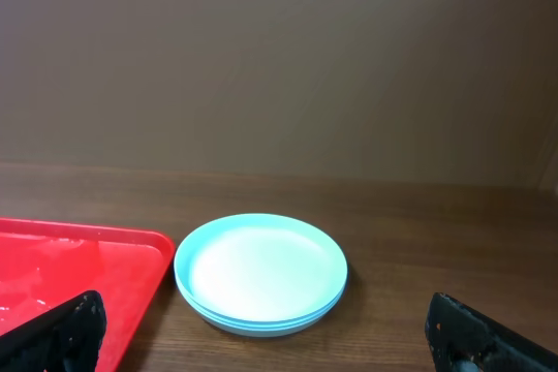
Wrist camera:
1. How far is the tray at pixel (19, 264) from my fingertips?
~15.7 in
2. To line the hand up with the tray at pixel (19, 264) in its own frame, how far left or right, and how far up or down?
11.0 in left, then 6.5 in down
